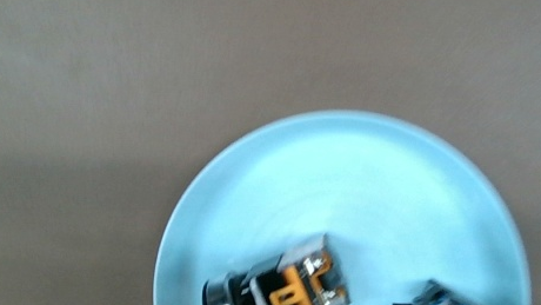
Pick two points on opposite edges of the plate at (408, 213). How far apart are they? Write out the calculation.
Physical span ≈ 18.2 cm
Edge pixels: (157, 265), (526, 265)
Span in pixels = 526 - 157 = 369 px
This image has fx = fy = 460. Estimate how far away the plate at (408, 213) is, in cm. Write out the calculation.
Distance = focal length × physical span / span in pixels = 460 × 18.2 / 369 = 22.7 cm
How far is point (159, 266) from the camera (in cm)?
22.9
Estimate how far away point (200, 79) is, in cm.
24.7
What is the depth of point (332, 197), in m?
0.240
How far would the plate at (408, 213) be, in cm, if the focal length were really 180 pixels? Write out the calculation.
Distance = focal length × physical span / span in pixels = 180 × 18.2 / 369 = 8.9 cm
